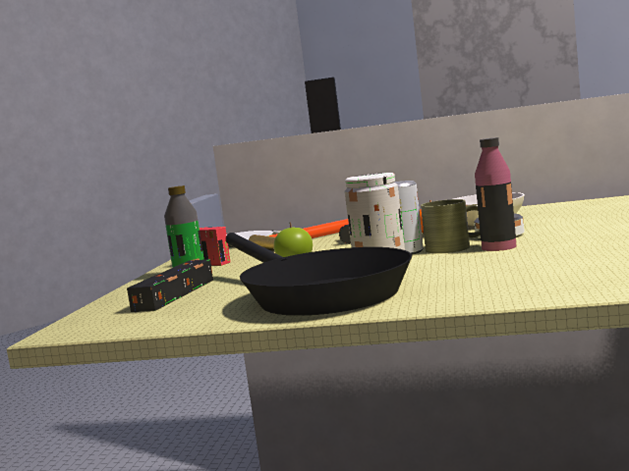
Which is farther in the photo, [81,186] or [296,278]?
[81,186]

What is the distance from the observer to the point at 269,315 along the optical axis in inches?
37.37

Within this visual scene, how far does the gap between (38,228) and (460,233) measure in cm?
367.6

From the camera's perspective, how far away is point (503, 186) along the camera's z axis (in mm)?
1159

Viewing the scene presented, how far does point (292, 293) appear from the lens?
0.907 m

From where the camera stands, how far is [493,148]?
116.4 cm

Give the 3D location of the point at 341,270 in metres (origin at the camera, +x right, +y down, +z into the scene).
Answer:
(0.041, 0.053, 1.107)

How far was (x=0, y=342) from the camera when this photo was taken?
159.83 inches

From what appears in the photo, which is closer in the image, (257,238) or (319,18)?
(257,238)

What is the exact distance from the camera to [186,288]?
45.13 inches

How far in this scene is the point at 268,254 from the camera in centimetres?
112.9

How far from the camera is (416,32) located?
2.352 meters

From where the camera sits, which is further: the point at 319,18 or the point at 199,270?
the point at 319,18

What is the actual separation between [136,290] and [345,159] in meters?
0.891

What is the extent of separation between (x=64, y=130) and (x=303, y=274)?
373.5 centimetres

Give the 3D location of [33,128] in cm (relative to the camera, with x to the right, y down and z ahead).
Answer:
(-166.7, -63.9, 432.6)

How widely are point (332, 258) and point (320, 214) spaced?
2.508ft
